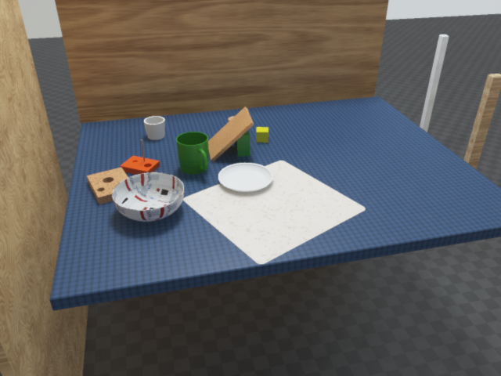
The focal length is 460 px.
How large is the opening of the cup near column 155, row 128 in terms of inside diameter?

5.2 cm

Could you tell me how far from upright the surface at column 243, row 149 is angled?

0 deg

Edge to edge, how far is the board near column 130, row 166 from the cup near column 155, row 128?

12.5 cm

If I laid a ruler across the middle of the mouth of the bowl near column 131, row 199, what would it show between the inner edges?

15.0 cm

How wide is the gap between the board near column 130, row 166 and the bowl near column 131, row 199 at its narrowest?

7.6 cm

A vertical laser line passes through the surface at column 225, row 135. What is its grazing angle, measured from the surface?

47 deg

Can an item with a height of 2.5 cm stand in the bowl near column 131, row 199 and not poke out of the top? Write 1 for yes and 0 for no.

1

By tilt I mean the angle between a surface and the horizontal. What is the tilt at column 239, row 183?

1 deg

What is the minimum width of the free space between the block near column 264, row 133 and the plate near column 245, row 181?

14.5 cm

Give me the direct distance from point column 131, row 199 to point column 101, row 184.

9.5 cm

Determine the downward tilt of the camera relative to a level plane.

32 deg

